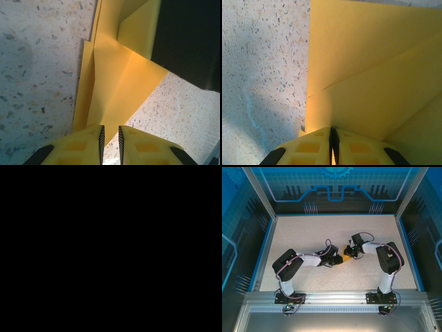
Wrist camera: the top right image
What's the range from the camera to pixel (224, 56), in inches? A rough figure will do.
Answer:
Close to 7 inches.
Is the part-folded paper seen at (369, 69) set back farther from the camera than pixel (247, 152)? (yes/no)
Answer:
No
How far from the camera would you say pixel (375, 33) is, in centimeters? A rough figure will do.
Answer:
Estimated at 6 centimeters.
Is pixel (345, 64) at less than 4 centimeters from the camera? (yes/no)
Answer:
No
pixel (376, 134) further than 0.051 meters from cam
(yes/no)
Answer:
Yes
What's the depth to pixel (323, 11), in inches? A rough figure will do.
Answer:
I'd estimate 3 inches.
